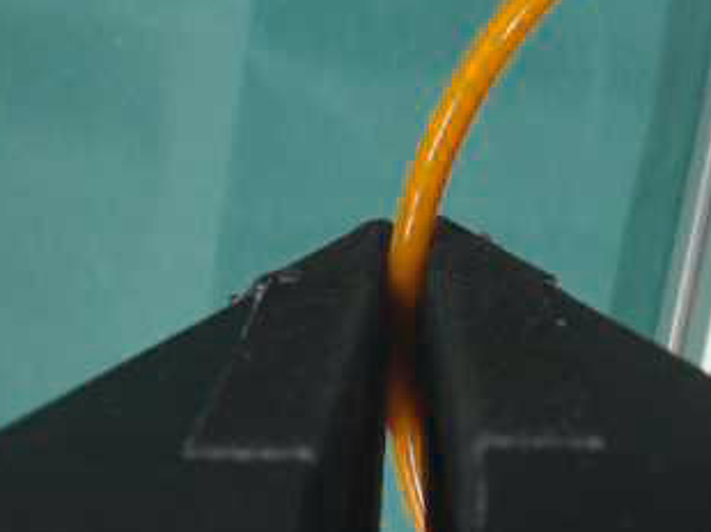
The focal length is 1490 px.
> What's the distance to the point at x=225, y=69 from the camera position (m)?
I'd say 0.273 m.
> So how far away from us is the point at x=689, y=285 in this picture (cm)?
28.1 cm from the camera.
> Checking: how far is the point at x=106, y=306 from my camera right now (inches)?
Somewhere near 11.1 in.
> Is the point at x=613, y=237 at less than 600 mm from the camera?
Yes
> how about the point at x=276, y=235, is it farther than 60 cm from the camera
No
